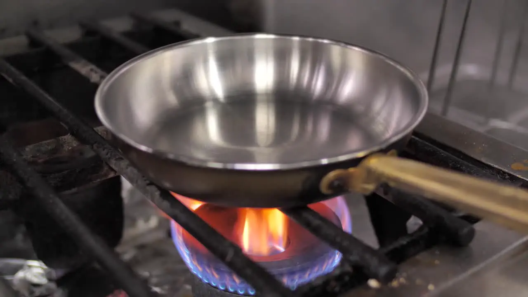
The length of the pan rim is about 25.1 cm.
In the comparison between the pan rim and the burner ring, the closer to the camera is the pan rim.
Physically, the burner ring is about 14.6 cm in length.
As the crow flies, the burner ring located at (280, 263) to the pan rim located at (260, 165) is 14.4 cm.
